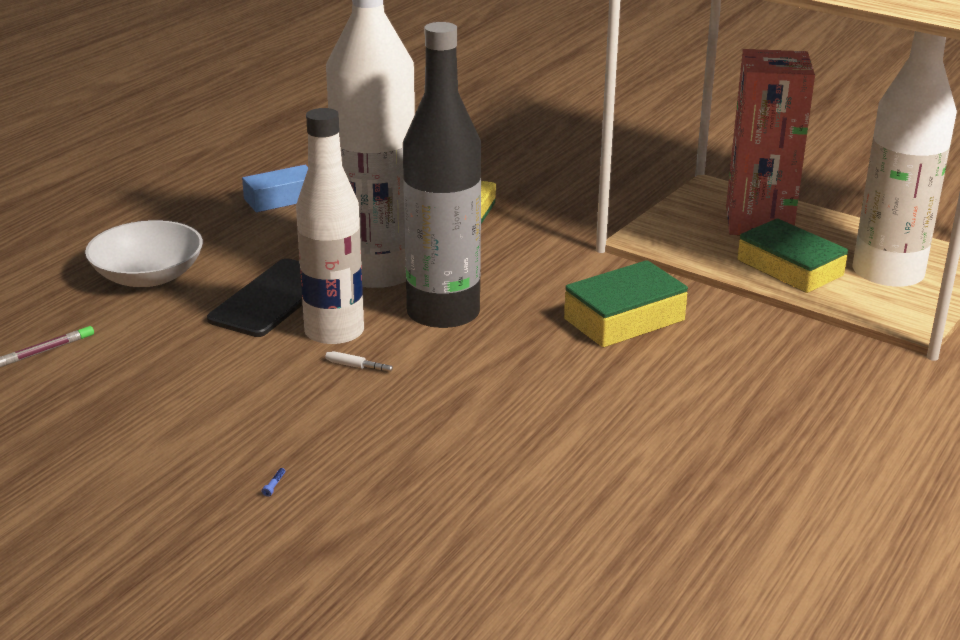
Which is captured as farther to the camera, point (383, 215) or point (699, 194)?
point (699, 194)

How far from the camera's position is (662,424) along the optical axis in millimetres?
1249

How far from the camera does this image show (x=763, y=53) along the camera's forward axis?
1506 millimetres

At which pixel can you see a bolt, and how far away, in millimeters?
[272, 483], 1158 millimeters

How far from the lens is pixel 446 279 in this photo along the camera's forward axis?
4.479ft

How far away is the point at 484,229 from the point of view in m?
1.584

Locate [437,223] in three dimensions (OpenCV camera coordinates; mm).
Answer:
(-41, -93, 1334)

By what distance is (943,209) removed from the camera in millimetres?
1636

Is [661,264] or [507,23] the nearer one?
[661,264]

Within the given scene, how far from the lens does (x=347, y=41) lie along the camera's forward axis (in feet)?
4.434

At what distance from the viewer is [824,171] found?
68.05 inches

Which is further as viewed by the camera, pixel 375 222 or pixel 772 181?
pixel 772 181

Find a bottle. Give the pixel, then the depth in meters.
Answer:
(442,194), 1.318 meters

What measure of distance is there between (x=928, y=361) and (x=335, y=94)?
63.9 cm

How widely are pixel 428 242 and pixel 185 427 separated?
295 millimetres

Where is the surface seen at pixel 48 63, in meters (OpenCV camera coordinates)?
(-0.641, -0.381, 2.047)

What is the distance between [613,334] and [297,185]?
0.472 m

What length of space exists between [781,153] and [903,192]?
0.151 meters

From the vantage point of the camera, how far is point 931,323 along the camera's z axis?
1388 millimetres
